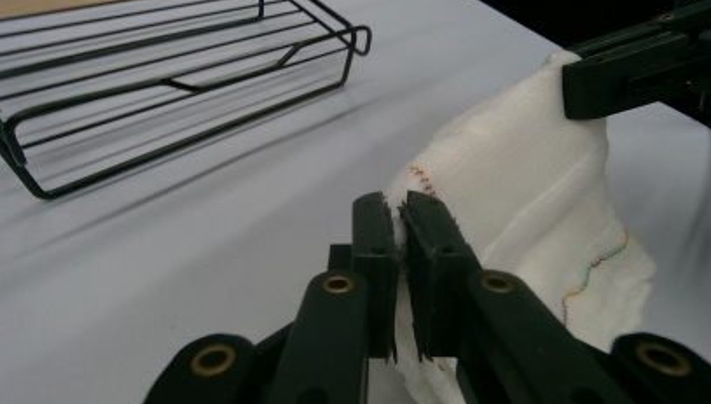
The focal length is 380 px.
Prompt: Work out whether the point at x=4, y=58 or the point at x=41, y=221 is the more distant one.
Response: The point at x=4, y=58 is the more distant one.

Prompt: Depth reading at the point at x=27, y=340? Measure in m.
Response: Close to 0.142 m.

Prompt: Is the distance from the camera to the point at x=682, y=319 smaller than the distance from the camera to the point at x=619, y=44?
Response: No

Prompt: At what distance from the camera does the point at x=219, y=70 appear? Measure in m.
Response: The depth is 0.268 m.

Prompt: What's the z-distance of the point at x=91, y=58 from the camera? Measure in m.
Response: Around 0.251 m.

